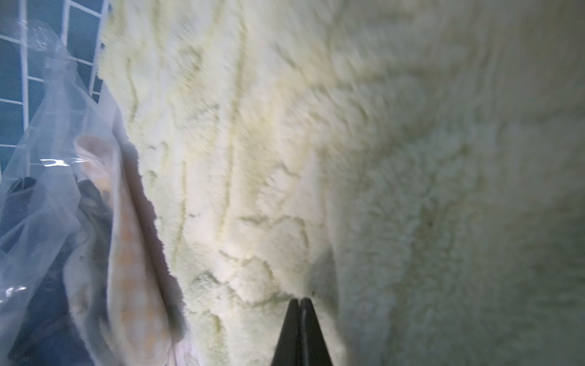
[request] How much farther from the camera is the spot at x=253, y=180 than the spot at x=438, y=126? Measure in mm. Return JSON.
[reply] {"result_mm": 40}
[request] If I'm looking through this camera, how far away is the spot at x=281, y=108? Measure in mm. Return JSON.
[reply] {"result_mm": 94}
[request] How much more depth does the spot at x=102, y=342 have than the spot at x=307, y=251? Measure in mm. Return JSON.
[reply] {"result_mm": 96}
